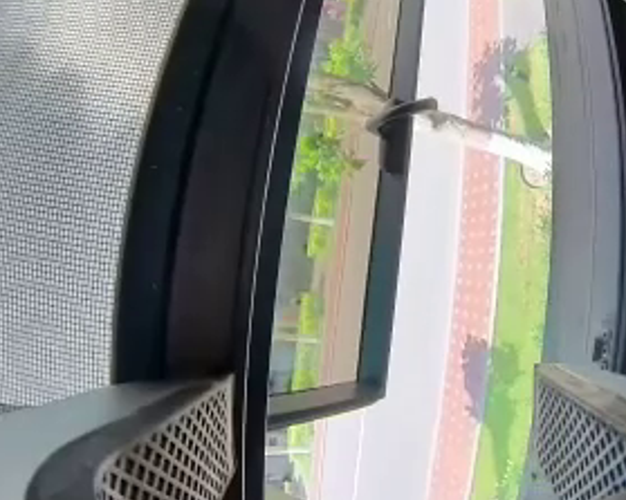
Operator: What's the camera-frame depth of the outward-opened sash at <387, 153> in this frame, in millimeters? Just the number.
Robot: 490
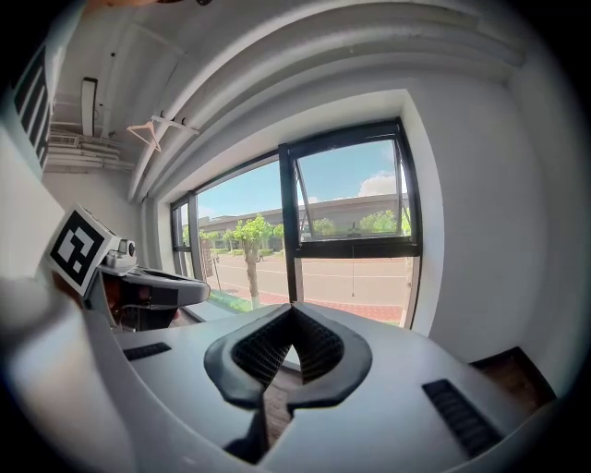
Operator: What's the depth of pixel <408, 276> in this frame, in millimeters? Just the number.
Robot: 836
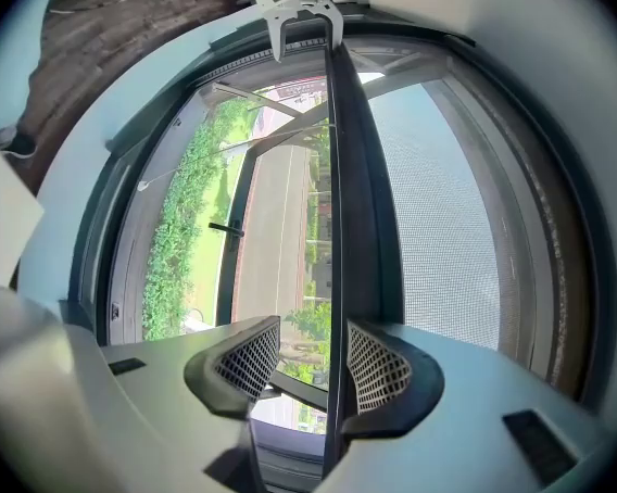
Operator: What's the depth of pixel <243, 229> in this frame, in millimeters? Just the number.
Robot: 571
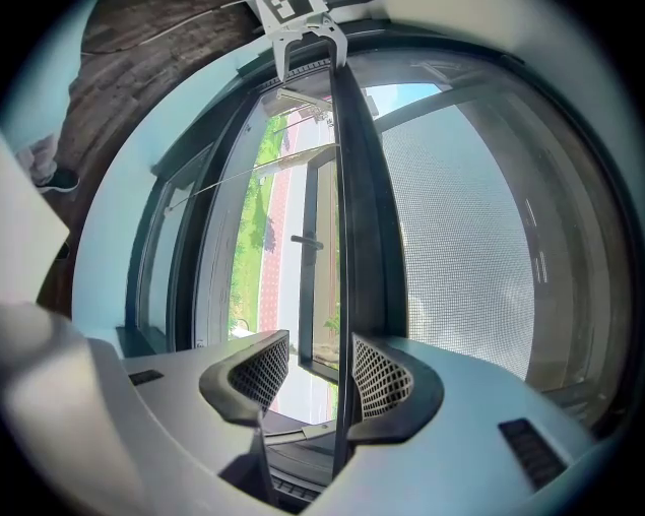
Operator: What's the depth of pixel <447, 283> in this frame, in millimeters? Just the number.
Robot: 220
